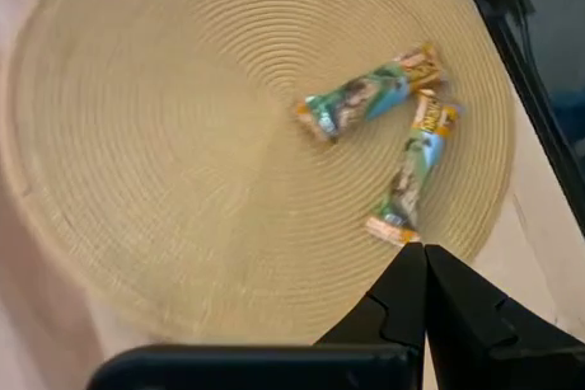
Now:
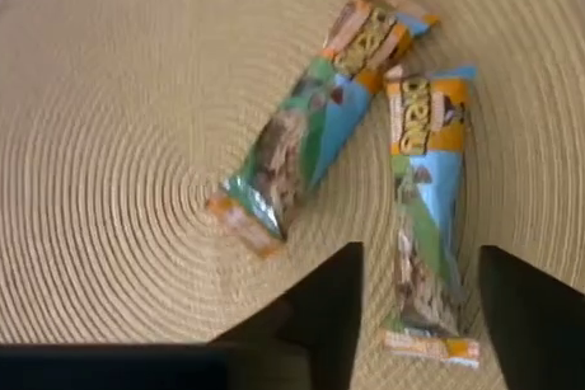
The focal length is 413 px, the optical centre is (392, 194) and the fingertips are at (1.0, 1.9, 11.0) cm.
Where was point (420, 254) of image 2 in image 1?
[415, 177]
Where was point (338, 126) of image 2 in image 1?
[391, 100]
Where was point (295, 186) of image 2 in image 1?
[358, 117]
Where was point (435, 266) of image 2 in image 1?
[420, 186]
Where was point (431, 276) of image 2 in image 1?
[417, 190]
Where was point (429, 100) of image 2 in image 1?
[440, 112]
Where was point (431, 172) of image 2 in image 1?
[432, 143]
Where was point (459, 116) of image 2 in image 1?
[451, 125]
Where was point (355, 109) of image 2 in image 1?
[402, 97]
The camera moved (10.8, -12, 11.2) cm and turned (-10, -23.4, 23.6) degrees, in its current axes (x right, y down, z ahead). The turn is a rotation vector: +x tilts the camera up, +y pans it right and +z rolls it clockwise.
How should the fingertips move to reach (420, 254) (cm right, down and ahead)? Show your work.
Match in image 1: (415, 177)
Lens distortion: small
With the camera's turn undone = (415, 177) rotated by (10, 23.4, -23.6) degrees = (570, 52)
Disparity in y = 52 - 254 = -202 px
Pixels from centre = 52 - 194 = -142 px
Depth = (focal length * move down - pixels from centre * move ahead) / disparity = (413 * (-12) - (-142) * 11.2) / (-202) = (-4956 - (-1590.4)) / (-202) = -3365.6 / (-202) = 16.7 cm
Right of the camera = (x - centre x) * depth / focal length = (420 - 392) * 16.7 / 413 = 1.1 cm
Down from the camera = (y - centre y) * depth / focal length = (254 - 194) * 16.7 / 413 = 2.4 cm
Offset = (right, down, depth) - fingertips = (1.1, 2.4, 16.7) - (1.0, 1.9, 11.0) = (0.1, 0.5, 5.7) cm
Between the fingers? no
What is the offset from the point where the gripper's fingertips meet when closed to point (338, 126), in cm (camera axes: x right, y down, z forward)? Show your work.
Match in image 1: (391, 100)
Lens distortion: small
With the camera's turn undone = (391, 100) rotated by (10, 23.4, -23.6) degrees = (509, -16)
Disparity in x = 509 - 338 = 171 px
Pixels from centre = 509 - 392 = 117 px
Depth = (focal length * move right - pixels from centre * move ahead) / disparity = (413 * 10.8 - 117 * 11.2) / 171 = (4460.4 - 1310.4) / 171 = 3150 / 171 = 18.4 cm
Right of the camera = (x - centre x) * depth / focal length = (338 - 392) * 18.4 / 413 = -2.4 cm
Down from the camera = (y - centre y) * depth / focal length = (126 - 194) * 18.4 / 413 = -3.0 cm
Offset = (right, down, depth) - fingertips = (-2.4, -3.0, 18.4) - (1.0, 1.9, 11.0) = (-3.4, -4.9, 7.4) cm
Between the fingers? no
